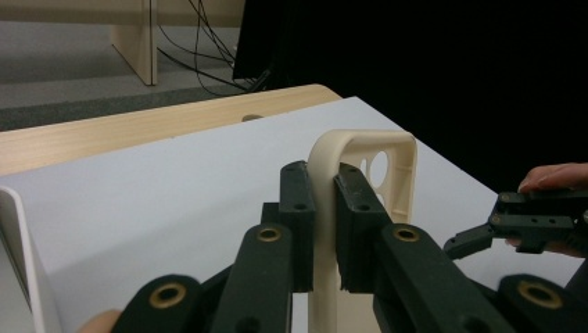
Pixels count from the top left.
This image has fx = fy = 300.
How far does the camera sit from the spot at pixel column 339, row 85? Give it in meters. Number only.
1.31
How far does the camera sit from the spot at pixel column 332, row 299? Give it in meters. Number only.
0.09
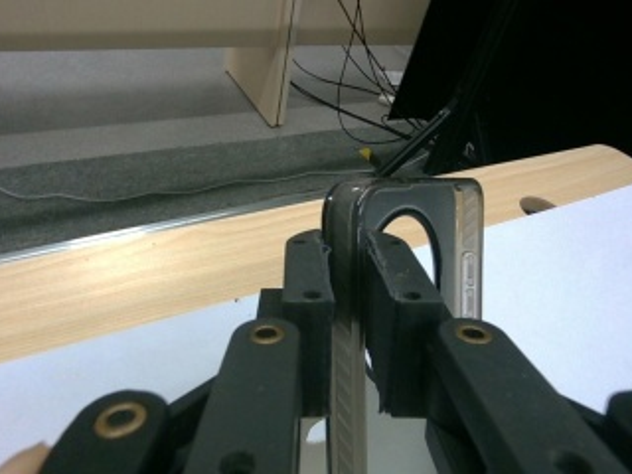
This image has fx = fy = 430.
How far does the camera sit from the spot at pixel column 91, row 119? Give it in meters. Number only.
1.55
How far does the camera sit from the spot at pixel column 619, row 119? Give it in meters. Number only.
1.07
